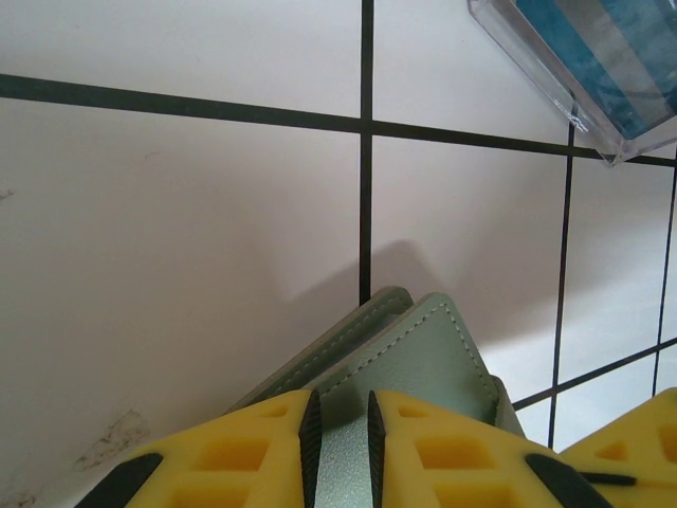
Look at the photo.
From the wrist camera view, how far is the wallet @ x=400, y=344 from the fingertips, in meters?
Answer:
About 0.02 m.
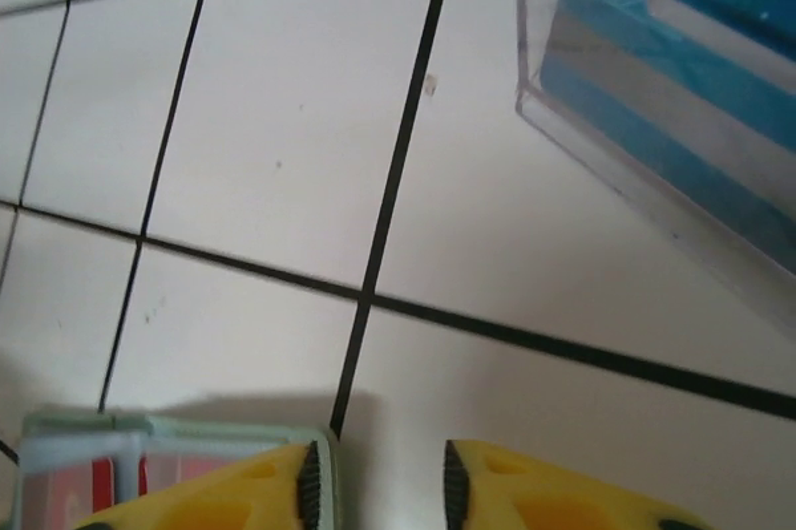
From the wrist camera view, how far is the red VIP card @ x=59, y=497 from the fingertips, in meters?
Answer:
About 0.13 m.
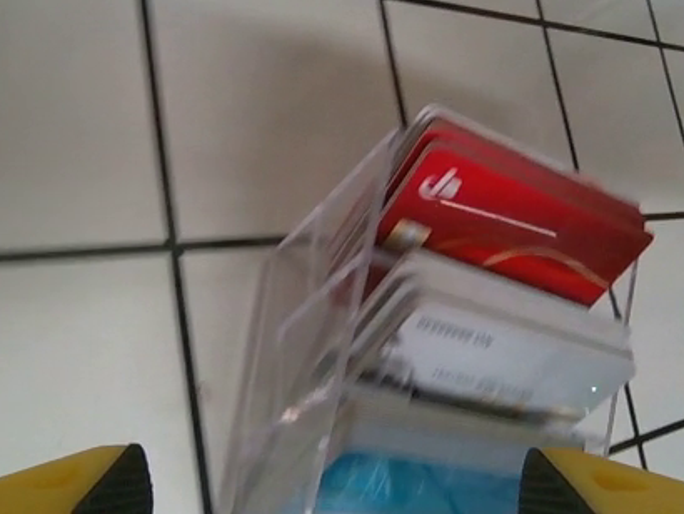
From the wrist camera view, how far is the red VIP card @ x=513, y=224 from the fingertips, in meters?
Answer:
About 0.11 m.
